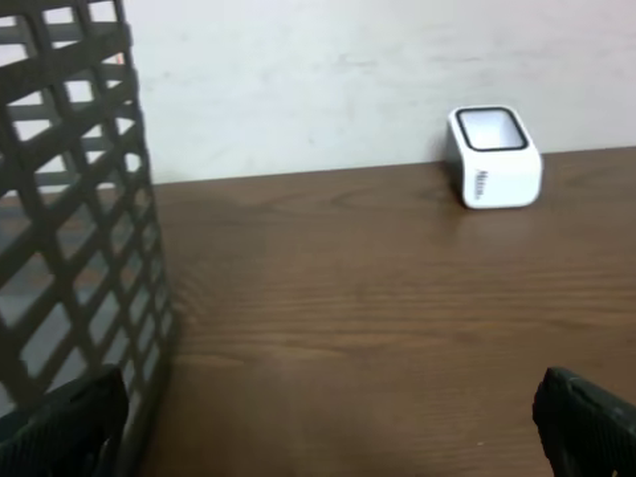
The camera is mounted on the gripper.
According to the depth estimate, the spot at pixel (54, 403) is 0.076 metres from the camera.
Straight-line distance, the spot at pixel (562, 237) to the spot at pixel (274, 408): 0.339 metres.
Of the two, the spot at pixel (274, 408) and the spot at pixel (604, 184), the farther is the spot at pixel (604, 184).
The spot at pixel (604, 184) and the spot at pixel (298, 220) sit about 0.385 metres from each other.
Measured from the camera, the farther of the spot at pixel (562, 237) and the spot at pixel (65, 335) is the spot at pixel (562, 237).
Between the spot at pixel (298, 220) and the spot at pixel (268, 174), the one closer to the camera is the spot at pixel (298, 220).
